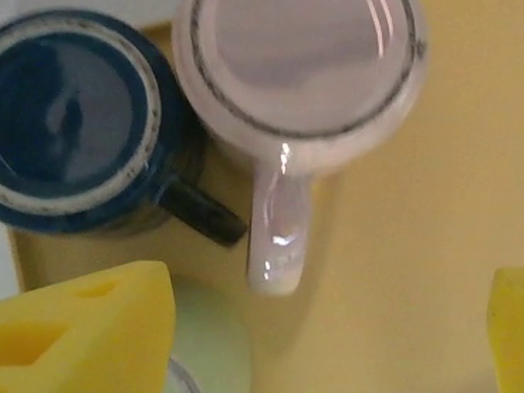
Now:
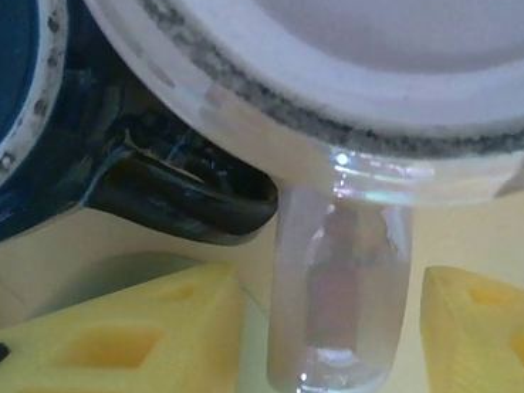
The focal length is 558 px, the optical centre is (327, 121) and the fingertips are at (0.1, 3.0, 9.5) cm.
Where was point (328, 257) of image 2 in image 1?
[277, 198]
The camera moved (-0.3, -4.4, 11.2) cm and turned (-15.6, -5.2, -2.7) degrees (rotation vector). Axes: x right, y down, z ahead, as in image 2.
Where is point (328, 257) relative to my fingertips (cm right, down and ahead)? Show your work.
In image 1: (277, 198)
Lens distortion: small
Without the rotation = (277, 198) rotated by (15.6, 5.2, 2.7) degrees = (328, 44)
Parallax in y = 44 - 257 = -213 px
Pixels from centre = 44 - 121 = -77 px
Depth = (focal length × move down - pixels from centre × move ahead) / parallax = (558 × (-4.4) - (-77) × 11.2) / (-213) = (-2455.2 - (-862.4)) / (-213) = -1592.8 / (-213) = 7.5 cm
Right of the camera = (x - centre x) × depth / focal length = (328 - 327) × 7.5 / 558 = 0.0 cm
Down from the camera = (y - centre y) × depth / focal length = (257 - 121) × 7.5 / 558 = 1.8 cm
From the fingertips = (right, down, depth) - fingertips = (0.0, 1.8, 7.5) - (0.1, 3.0, 9.5) = (-0.1, -1.2, -2.0) cm
Is that point where the fingertips would close? no
